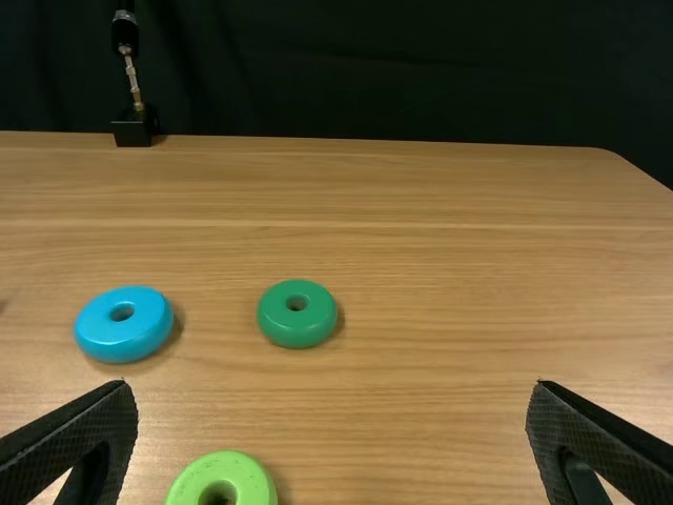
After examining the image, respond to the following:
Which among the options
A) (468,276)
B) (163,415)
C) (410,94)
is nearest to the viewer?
(163,415)

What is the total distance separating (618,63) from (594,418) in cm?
74.6

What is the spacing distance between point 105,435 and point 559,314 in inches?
13.33

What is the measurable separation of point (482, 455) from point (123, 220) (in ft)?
1.226

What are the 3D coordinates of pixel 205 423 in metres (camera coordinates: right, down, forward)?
(-0.073, 0.100, 0.240)

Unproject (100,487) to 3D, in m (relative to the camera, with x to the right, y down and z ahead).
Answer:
(-0.046, 0.047, 0.081)

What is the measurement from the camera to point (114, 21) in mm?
515

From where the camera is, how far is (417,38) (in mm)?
611

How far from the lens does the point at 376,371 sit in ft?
0.904

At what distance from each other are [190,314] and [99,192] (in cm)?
23.6

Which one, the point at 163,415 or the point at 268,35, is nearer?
the point at 163,415

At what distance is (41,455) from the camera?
0.216 feet

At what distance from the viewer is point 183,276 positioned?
1.130ft

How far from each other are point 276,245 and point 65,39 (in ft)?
1.697

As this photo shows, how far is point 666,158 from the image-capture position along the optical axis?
0.696 metres

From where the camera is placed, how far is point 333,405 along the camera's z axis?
25.3 cm

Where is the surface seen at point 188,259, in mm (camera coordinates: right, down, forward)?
(-126, 4, 364)

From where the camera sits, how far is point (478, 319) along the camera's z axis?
0.320 m

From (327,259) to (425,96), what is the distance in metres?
0.415

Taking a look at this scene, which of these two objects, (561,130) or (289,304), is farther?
(561,130)

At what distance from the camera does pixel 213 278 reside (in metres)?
0.344

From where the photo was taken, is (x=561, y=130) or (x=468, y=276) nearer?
(x=468, y=276)

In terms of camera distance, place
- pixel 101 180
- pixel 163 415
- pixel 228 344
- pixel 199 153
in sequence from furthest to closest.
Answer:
pixel 199 153 → pixel 101 180 → pixel 228 344 → pixel 163 415
